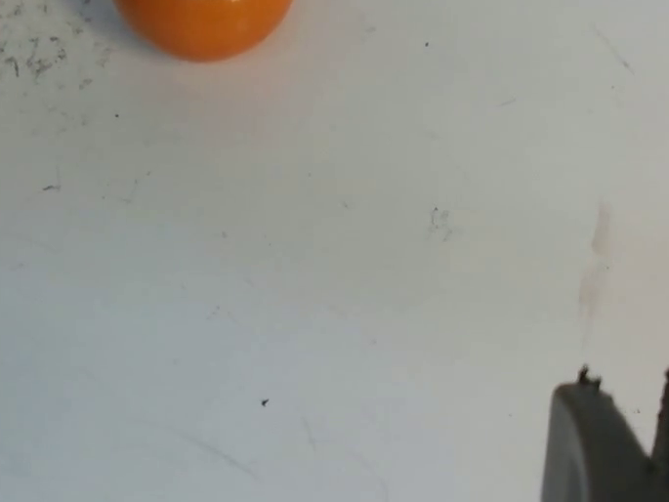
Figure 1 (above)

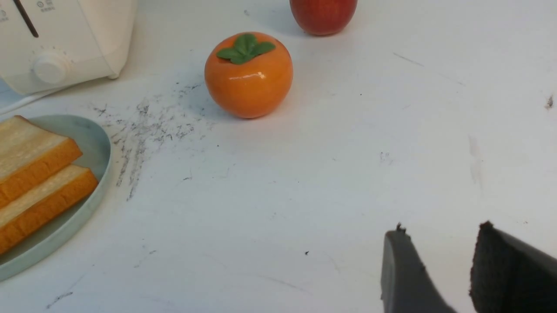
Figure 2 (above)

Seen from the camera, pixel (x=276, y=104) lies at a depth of 36.9 cm.
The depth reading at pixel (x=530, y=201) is 27.0 cm.
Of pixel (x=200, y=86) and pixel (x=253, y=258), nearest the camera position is pixel (x=253, y=258).
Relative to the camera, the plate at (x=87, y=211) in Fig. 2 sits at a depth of 30.1 cm.
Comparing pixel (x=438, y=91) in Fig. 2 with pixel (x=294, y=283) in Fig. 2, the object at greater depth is pixel (x=438, y=91) in Fig. 2.
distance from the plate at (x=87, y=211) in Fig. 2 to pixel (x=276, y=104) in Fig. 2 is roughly 18.1 cm
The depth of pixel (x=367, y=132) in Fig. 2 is 34.5 cm.
